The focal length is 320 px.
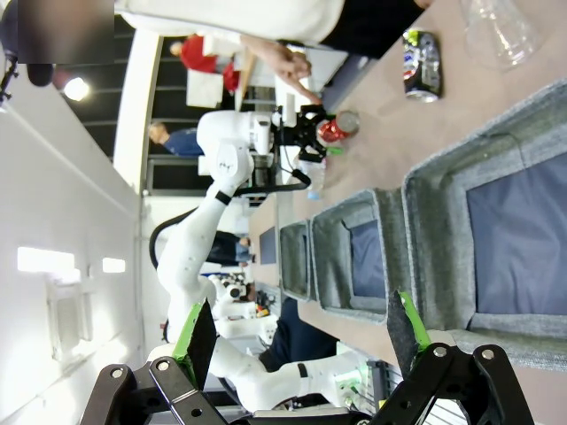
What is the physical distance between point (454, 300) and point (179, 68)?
661.1 centimetres

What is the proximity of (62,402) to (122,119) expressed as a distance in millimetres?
4856

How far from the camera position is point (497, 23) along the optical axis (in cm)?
28.5

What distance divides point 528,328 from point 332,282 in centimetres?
48.4

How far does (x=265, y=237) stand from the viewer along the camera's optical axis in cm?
234.3

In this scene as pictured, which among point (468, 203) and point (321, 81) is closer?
point (468, 203)

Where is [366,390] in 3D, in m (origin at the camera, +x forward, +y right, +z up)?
(0.888, 0.264, -0.522)

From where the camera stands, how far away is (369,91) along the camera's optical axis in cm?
63.6

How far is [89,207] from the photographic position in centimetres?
324.0

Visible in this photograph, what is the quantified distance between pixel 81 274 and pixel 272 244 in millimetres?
2238

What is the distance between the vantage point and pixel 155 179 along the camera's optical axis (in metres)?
5.678

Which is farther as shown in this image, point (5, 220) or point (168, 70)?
point (168, 70)

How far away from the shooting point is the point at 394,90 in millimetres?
542

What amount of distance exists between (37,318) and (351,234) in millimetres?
2542

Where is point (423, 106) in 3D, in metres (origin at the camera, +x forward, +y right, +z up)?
(0.464, 0.230, 0.185)

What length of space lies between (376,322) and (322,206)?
1.623 ft

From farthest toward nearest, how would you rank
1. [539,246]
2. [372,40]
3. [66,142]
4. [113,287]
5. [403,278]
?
[113,287] > [66,142] > [372,40] > [403,278] > [539,246]

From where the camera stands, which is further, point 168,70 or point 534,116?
point 168,70

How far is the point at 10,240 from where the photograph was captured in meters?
1.705

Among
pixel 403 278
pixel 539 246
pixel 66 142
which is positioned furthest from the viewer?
pixel 66 142

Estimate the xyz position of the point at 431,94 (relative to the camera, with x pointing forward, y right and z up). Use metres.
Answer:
(0.410, 0.219, 0.185)

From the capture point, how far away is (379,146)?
609mm

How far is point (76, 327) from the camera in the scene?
8.687ft
